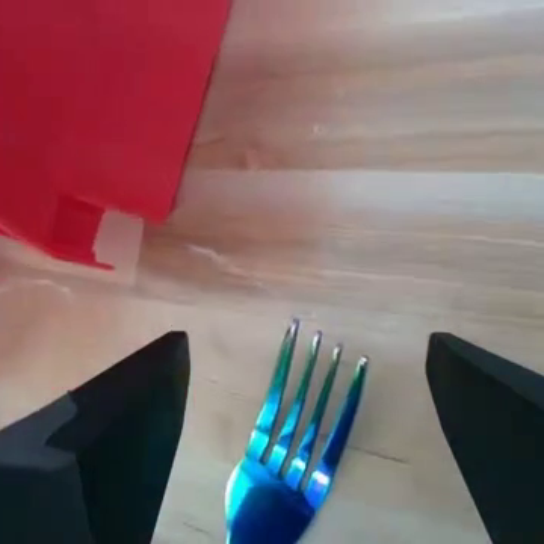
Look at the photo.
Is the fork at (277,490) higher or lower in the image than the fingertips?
lower
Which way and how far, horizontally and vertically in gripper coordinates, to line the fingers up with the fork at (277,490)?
left 8 mm and down 47 mm
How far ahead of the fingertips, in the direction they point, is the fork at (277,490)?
7 mm
